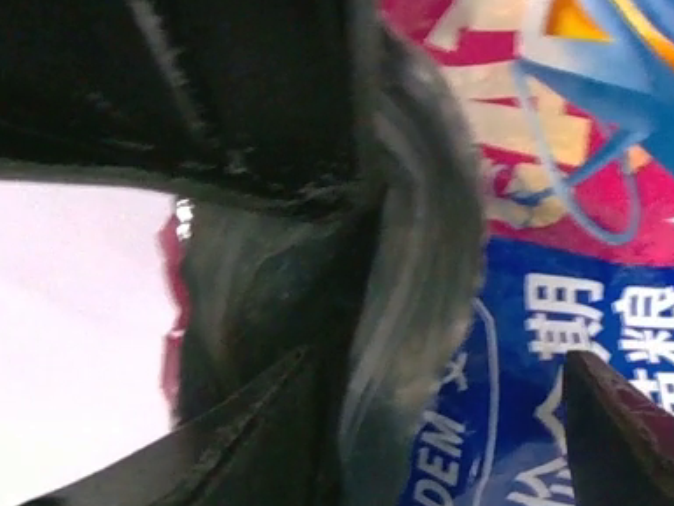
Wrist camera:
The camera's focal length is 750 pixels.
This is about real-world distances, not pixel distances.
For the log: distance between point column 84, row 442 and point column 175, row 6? 59.5 cm.
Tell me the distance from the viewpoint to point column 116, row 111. 10.0 cm.
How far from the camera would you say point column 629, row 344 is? 16.6 cm.
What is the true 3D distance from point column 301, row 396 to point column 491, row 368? 4.7 cm.
